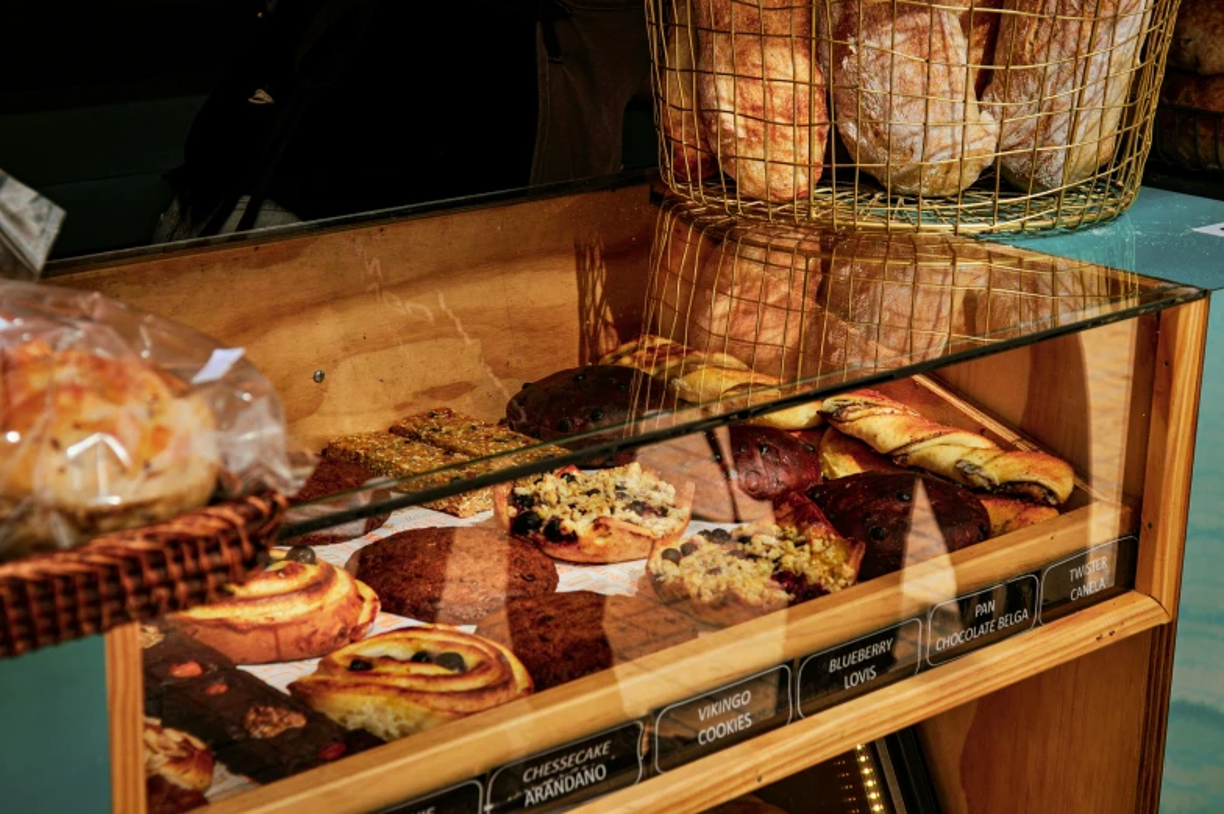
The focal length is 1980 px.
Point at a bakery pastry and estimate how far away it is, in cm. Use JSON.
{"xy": [946, 447], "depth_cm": 122.6}
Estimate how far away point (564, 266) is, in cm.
120.2
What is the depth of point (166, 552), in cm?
78.5
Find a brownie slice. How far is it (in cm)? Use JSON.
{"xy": [238, 710], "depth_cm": 96.3}
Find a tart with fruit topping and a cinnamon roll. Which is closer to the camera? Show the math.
Tart with fruit topping: pixel (756, 564), depth ≈ 109.8 cm
Cinnamon roll: pixel (414, 681), depth ≈ 99.2 cm
Compare the depths: 99.2 < 109.8
Closer: cinnamon roll
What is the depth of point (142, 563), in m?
0.782
